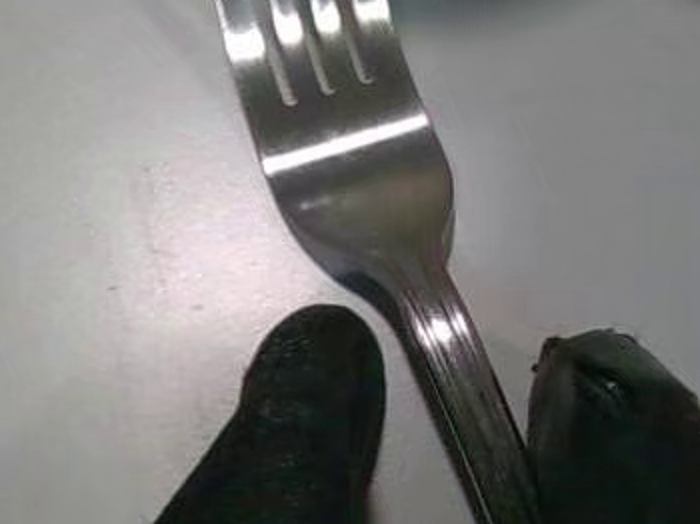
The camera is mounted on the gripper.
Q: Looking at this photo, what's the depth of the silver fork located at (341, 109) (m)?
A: 0.117
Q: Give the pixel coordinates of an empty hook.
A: Not visible.
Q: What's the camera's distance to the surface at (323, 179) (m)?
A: 0.114
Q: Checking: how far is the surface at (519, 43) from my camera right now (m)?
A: 0.130
